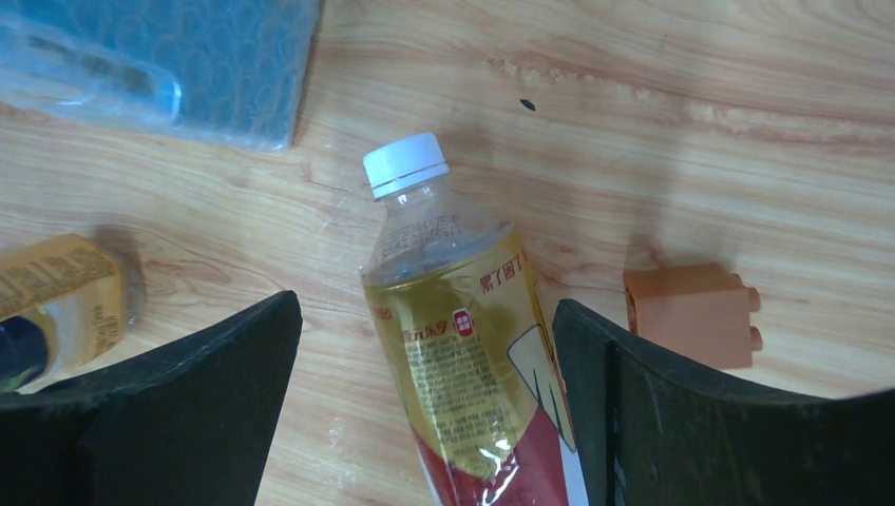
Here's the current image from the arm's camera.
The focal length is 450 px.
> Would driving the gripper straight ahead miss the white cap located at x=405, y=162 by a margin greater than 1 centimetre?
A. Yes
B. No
A
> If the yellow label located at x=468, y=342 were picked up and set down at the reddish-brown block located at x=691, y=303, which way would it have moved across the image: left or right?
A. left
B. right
B
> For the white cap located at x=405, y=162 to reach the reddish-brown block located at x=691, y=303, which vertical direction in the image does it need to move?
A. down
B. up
A
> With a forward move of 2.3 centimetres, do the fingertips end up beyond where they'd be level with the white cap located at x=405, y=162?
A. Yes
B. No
B
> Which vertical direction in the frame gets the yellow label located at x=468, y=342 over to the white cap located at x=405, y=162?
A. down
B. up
B
